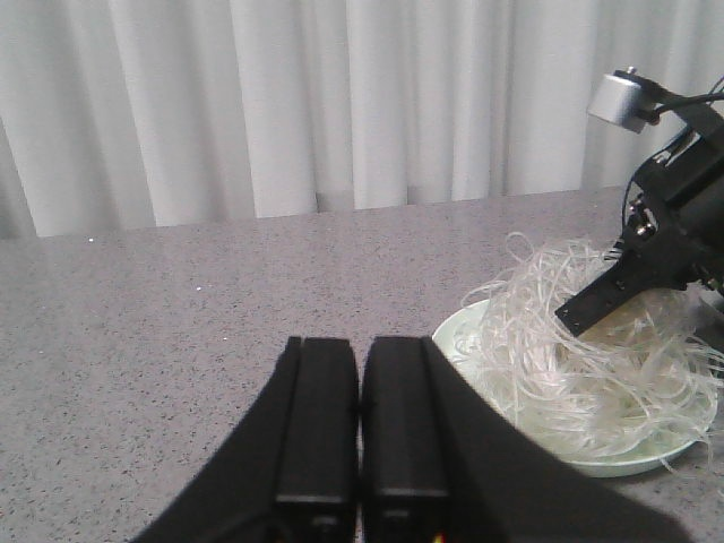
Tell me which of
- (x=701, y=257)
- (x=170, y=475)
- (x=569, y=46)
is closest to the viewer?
(x=701, y=257)

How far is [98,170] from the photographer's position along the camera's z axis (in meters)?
0.731

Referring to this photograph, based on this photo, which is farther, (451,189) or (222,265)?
(451,189)

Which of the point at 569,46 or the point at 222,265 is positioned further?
the point at 569,46

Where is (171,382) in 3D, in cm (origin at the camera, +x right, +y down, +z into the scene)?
(-14.8, 10.6, 43.2)

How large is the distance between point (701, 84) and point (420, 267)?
1.554ft

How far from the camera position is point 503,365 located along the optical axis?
13.75 inches

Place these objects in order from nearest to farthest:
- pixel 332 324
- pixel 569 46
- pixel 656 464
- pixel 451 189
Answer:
pixel 656 464, pixel 332 324, pixel 569 46, pixel 451 189

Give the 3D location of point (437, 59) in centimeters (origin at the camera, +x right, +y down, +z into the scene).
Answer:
(9.2, -23.1, 68.8)

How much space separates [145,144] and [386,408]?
0.675m

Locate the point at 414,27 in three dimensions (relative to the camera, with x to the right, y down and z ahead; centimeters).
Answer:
(6.3, -26.6, 67.7)

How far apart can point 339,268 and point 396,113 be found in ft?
0.768

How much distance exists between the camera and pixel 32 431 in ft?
1.288

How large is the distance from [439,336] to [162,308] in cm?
27.7

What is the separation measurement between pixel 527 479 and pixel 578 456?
27.4 cm

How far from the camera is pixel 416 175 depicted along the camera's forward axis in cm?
76.8

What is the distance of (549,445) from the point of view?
12.34 inches

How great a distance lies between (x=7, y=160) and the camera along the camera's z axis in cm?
71.5

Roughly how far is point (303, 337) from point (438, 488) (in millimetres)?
406

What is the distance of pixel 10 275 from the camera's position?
632mm

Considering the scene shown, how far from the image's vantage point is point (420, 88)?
71.0 centimetres

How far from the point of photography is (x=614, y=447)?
0.305 m

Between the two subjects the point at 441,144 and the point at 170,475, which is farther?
the point at 441,144
